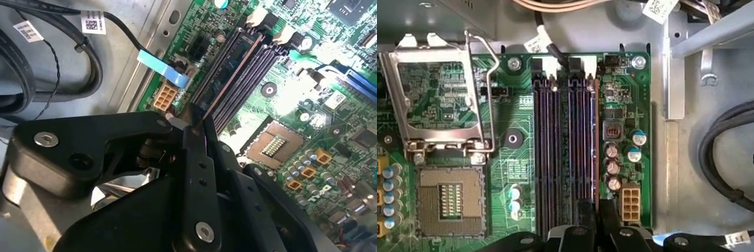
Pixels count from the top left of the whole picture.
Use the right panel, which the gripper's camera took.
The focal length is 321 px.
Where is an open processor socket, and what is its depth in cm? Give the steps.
Location: (448, 198)
Edges: (450, 169), (451, 236)
Span in pixels = √((451 − 450)² + (236 − 169)²) = 67 px
Real span ≈ 4.0 cm
Distance = focal length × real span / span in pixels = 321 × 4.0 / 67 = 19.2 cm
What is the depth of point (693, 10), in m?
0.178
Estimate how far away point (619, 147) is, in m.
0.181
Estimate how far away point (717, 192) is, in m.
0.200
